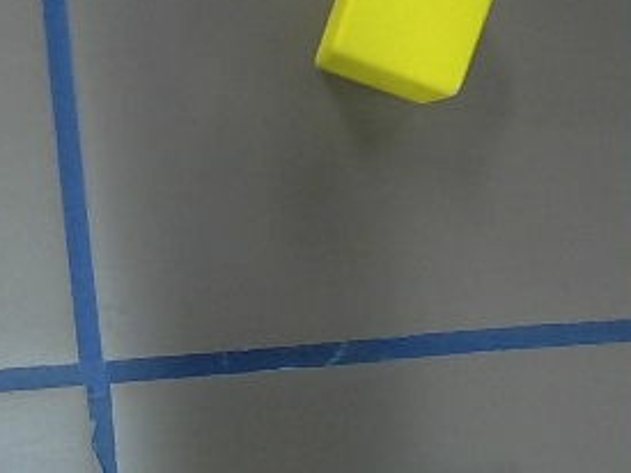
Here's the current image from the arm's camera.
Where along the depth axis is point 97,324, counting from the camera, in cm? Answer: 40.9 centimetres
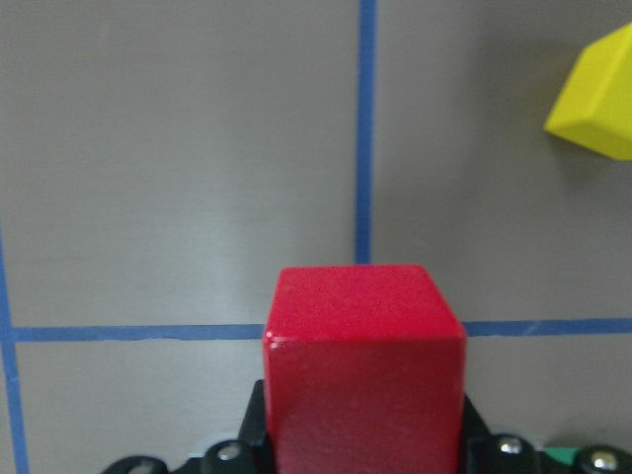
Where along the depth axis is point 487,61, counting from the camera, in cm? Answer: 26.6 centimetres
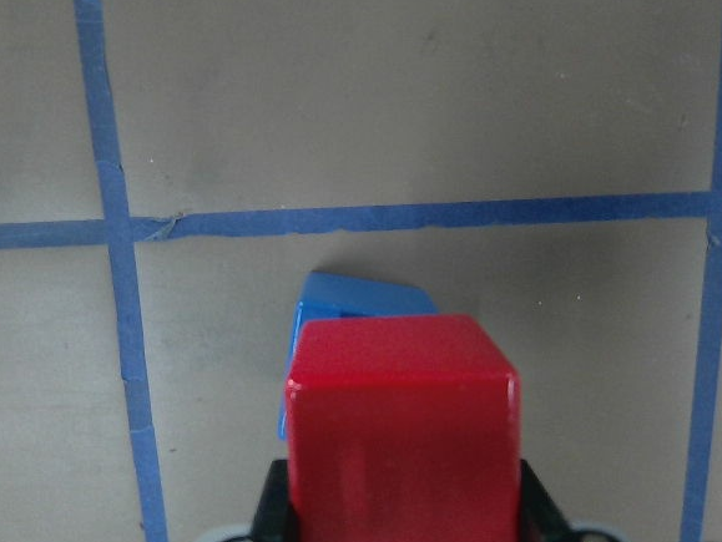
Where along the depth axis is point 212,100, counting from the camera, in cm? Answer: 21.7 centimetres
